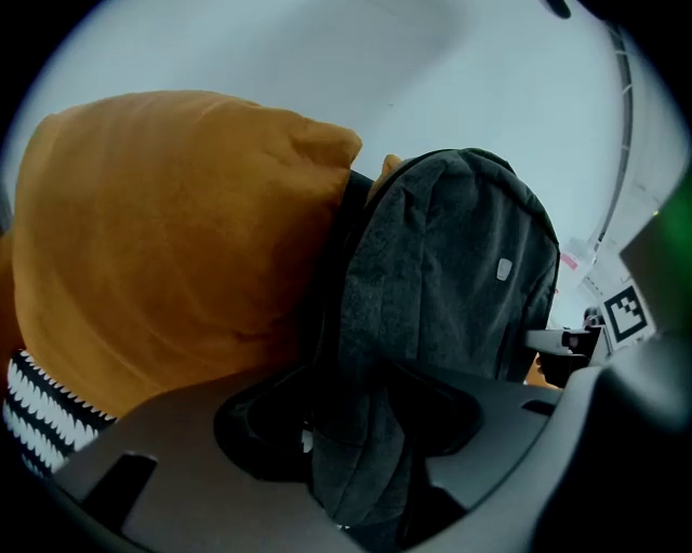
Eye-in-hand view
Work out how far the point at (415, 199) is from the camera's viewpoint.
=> About 10 centimetres.
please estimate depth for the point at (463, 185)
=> About 10 centimetres.
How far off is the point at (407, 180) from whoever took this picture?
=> About 10 centimetres.
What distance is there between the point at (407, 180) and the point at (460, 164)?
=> About 5 centimetres.
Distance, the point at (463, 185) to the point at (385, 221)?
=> About 8 centimetres.
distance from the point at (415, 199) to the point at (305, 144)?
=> About 11 centimetres.
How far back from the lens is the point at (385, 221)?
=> About 10 centimetres.
